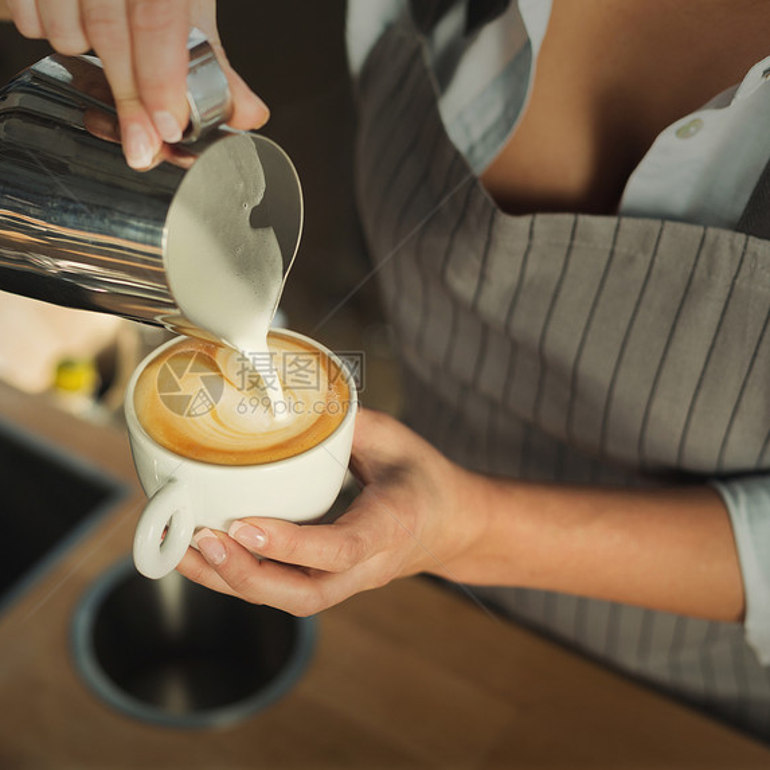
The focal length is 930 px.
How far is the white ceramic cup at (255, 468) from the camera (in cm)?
48.3
